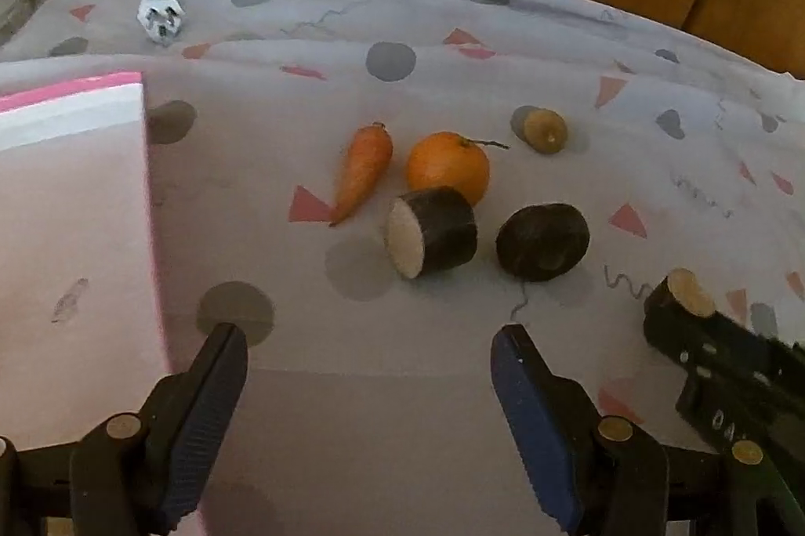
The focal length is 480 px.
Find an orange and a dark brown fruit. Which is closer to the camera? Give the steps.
Orange: pixel (443, 161), depth ≈ 21.9 cm
Dark brown fruit: pixel (543, 242), depth ≈ 19.6 cm
Comparison: 19.6 < 21.9
Closer to the camera: dark brown fruit
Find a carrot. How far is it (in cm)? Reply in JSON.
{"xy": [369, 153], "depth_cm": 23.2}
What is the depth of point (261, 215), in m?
0.212
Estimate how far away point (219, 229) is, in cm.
20.2
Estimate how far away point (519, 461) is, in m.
0.156
